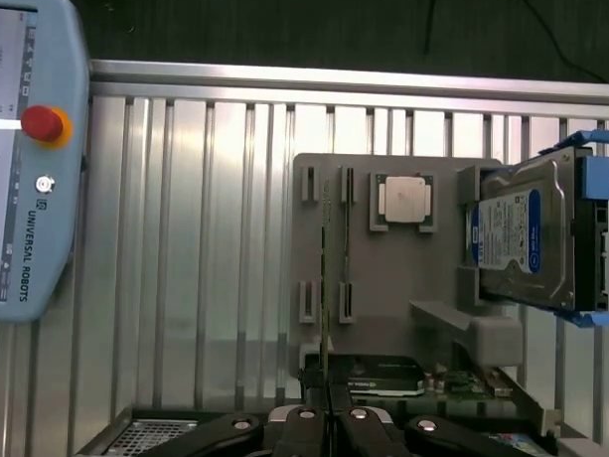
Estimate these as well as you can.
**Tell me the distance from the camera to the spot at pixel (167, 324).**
Around 37.5 centimetres.

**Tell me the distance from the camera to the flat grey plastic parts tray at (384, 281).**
Around 37.6 centimetres.

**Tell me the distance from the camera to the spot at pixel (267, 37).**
Around 125.1 centimetres.

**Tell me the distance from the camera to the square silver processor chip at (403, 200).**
Around 36.7 centimetres.

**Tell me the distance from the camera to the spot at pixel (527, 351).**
Around 38.5 centimetres.

